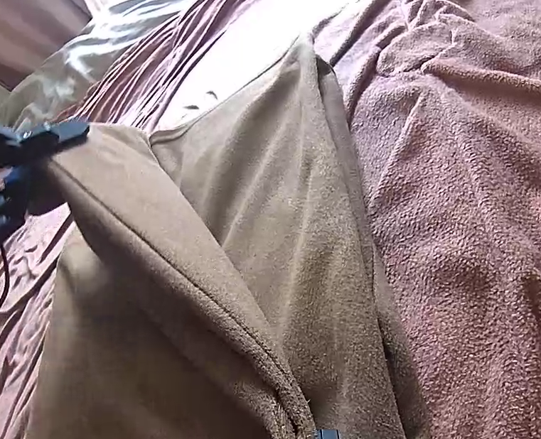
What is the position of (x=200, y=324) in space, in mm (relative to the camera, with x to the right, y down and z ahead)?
(-23, 34, 142)

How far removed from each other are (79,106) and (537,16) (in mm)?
1208

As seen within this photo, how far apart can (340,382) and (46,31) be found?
194.3cm

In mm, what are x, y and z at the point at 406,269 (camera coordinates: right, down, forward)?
(48, 17, 155)

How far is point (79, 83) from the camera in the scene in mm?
1217

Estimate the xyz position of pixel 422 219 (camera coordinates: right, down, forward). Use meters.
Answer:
(0.058, -0.002, 0.165)

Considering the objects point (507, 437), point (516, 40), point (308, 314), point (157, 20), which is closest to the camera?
point (507, 437)

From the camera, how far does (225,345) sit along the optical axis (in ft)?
0.44

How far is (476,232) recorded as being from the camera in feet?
0.47

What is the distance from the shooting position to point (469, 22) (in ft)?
0.75

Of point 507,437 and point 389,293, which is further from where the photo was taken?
point 389,293

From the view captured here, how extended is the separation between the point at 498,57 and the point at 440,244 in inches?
4.68

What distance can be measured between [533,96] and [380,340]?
5.20 inches

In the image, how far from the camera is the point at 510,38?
0.21 m

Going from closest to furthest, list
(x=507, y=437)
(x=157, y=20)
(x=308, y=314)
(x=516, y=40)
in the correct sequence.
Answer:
(x=507, y=437) < (x=308, y=314) < (x=516, y=40) < (x=157, y=20)

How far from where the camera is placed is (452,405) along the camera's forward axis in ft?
0.37

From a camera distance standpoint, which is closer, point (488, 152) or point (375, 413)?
point (375, 413)

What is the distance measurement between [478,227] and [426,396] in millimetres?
62

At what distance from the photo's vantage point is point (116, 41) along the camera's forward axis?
115.3 cm

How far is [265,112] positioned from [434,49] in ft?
0.35

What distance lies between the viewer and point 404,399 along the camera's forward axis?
120 millimetres

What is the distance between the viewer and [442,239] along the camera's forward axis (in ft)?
0.50

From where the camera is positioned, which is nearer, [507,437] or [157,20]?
[507,437]
